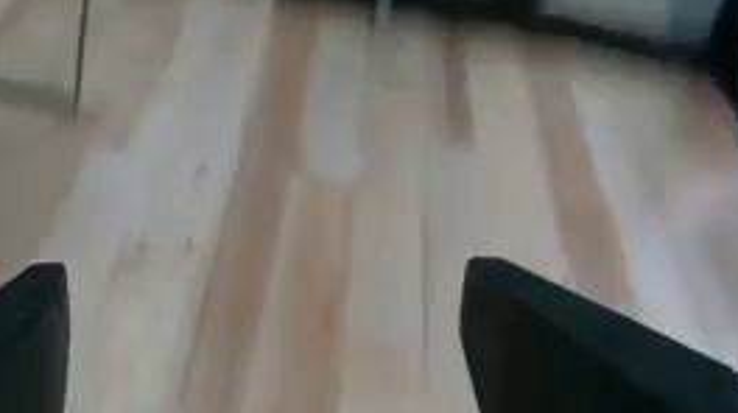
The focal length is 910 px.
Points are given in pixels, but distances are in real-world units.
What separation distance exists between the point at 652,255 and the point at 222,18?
0.38 meters

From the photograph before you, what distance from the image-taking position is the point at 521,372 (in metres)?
0.10

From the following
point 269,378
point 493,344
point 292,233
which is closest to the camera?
point 493,344

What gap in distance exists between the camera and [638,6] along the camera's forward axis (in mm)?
931

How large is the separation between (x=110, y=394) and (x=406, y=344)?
0.540 ft

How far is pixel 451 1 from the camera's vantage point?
0.86 m

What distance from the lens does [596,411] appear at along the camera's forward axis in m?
0.08

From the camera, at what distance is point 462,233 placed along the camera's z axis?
23.74 inches

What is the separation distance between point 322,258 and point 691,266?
0.25 meters

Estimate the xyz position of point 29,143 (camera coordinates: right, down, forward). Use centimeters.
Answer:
(-21.7, -4.0, 55.1)

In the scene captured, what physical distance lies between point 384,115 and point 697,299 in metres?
0.24

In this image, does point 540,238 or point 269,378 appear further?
point 540,238

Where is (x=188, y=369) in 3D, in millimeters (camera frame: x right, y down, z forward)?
(-90, 81, 448)

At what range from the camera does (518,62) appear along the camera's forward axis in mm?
828

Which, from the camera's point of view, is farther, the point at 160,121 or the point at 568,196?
the point at 568,196

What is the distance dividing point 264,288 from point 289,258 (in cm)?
3.2

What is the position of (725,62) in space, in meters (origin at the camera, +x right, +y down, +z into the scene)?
(0.311, -0.131, 0.879)

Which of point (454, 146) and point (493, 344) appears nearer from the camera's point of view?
point (493, 344)

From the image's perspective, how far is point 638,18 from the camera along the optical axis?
90.7cm

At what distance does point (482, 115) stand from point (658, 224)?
15.0cm

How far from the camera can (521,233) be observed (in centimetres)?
62.0

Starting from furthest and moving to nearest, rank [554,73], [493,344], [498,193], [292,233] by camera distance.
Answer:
[554,73] → [498,193] → [292,233] → [493,344]

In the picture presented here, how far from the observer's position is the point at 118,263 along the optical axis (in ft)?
1.61
